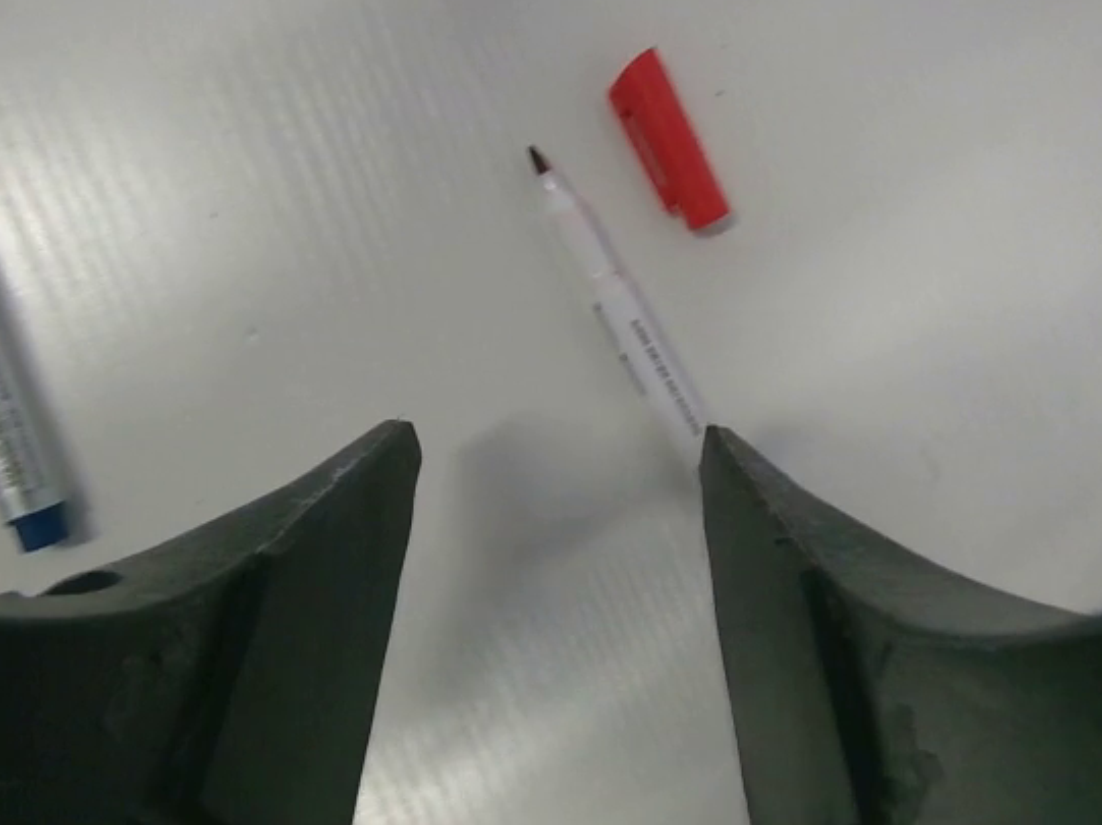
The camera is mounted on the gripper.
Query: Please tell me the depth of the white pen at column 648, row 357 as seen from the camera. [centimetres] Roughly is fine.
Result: Around 19 centimetres
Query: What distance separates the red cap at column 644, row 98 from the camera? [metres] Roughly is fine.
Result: Around 0.18 metres
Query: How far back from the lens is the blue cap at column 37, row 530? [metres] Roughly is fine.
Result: Around 0.16 metres
